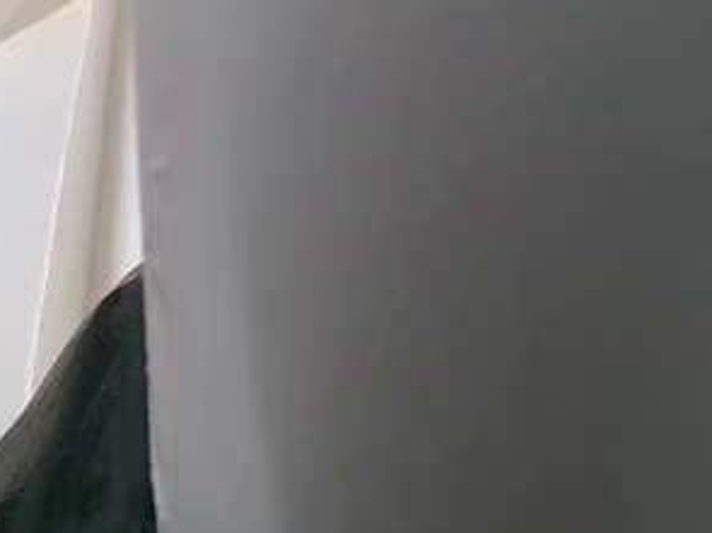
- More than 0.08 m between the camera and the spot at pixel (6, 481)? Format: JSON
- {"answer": false}
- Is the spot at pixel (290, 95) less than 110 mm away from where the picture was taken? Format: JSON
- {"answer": true}
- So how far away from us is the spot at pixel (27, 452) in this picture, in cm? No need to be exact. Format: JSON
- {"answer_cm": 6}
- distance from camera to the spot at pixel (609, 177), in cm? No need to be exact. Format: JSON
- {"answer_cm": 5}
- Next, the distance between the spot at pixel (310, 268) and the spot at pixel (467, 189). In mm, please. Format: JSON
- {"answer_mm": 9}
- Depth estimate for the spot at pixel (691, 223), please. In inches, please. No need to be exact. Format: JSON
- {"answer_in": 2}
